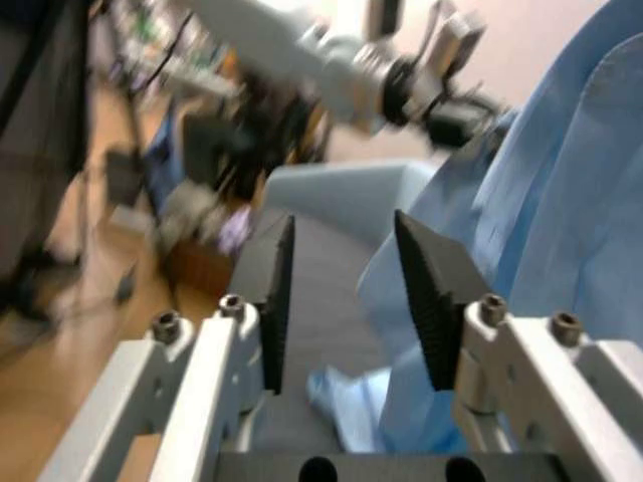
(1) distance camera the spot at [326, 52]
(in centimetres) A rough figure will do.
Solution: 45 centimetres
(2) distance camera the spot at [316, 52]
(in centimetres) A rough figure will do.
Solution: 46 centimetres
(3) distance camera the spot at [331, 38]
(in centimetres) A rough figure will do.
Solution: 45 centimetres
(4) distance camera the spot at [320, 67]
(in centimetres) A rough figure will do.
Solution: 46 centimetres
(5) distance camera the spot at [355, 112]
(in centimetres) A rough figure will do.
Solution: 45 centimetres
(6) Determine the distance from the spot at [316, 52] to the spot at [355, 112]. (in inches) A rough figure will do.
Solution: 3 inches
